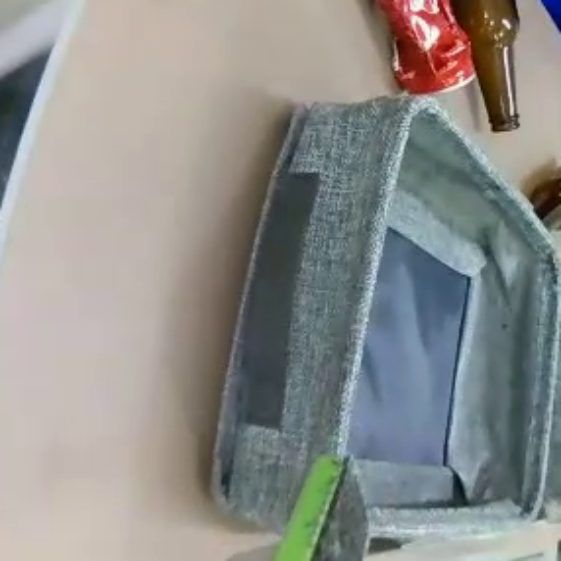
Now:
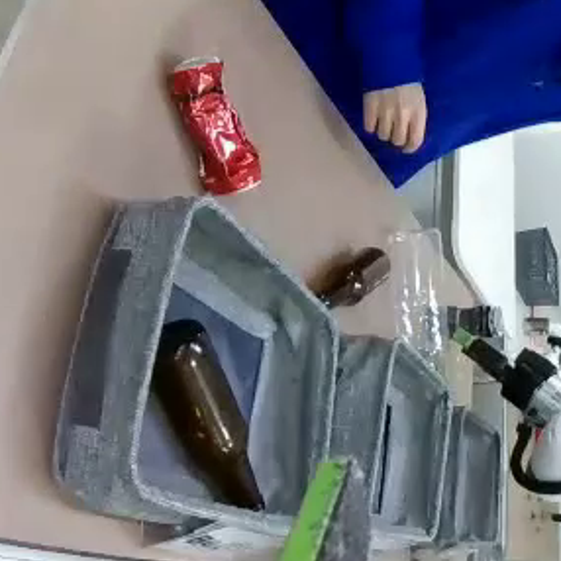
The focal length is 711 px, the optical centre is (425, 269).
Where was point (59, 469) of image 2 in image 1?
[221, 486]
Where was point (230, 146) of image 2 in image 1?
[434, 30]
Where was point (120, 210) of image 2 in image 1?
[299, 118]
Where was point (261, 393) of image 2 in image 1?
[467, 346]
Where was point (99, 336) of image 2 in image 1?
[275, 298]
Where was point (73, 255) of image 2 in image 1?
[233, 184]
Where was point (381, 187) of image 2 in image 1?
out of view
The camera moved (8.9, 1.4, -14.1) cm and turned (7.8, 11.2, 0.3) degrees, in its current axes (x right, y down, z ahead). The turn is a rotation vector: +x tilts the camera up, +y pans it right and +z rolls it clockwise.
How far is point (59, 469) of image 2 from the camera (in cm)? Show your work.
Same point in image 1: (221, 486)
Lens distortion: too large to triangulate
Estimated depth ≈ 42.7 cm
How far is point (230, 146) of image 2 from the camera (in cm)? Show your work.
Same point in image 1: (434, 30)
Lens distortion: too large to triangulate
Estimated depth ≈ 61.7 cm
